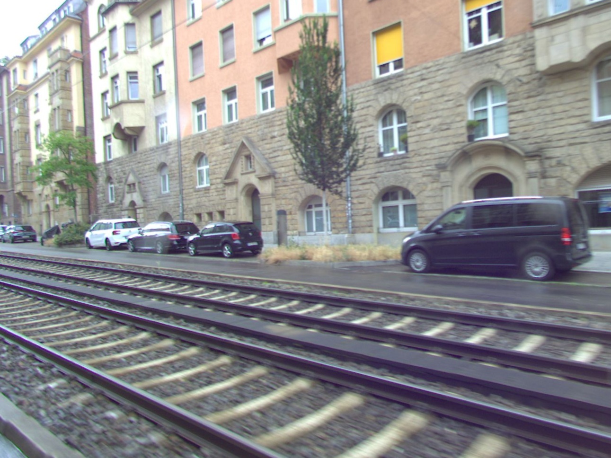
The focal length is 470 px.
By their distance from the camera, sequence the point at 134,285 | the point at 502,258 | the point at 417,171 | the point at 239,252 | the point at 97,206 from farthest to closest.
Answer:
1. the point at 97,206
2. the point at 239,252
3. the point at 417,171
4. the point at 134,285
5. the point at 502,258

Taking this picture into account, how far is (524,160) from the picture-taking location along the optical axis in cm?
1491

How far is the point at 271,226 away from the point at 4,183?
155ft

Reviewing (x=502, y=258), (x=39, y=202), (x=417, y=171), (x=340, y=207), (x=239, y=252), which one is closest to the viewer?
(x=502, y=258)

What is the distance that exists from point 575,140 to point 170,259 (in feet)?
52.7

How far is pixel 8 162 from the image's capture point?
188ft

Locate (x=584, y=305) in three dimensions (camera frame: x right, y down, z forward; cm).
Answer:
(437, 117, 703)

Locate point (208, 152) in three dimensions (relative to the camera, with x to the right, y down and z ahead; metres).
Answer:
(-5.58, -4.35, 28.14)

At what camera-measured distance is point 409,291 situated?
939 centimetres

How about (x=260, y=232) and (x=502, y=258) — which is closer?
(x=502, y=258)

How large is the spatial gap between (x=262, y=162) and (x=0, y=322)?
17.0 metres

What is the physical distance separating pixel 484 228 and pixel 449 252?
1.14m

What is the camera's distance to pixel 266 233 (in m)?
24.3

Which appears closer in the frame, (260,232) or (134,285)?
(134,285)

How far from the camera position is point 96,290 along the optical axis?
479 inches

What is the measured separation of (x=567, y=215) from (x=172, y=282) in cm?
977

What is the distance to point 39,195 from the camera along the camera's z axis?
4956 centimetres

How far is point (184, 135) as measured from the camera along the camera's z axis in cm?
3002

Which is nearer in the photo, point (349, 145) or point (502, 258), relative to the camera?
point (502, 258)

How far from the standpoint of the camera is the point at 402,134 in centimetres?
1924

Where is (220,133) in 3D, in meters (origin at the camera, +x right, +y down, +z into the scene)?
(-4.78, -5.29, 27.29)

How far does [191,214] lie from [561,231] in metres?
23.4

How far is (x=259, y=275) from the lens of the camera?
13.4 metres
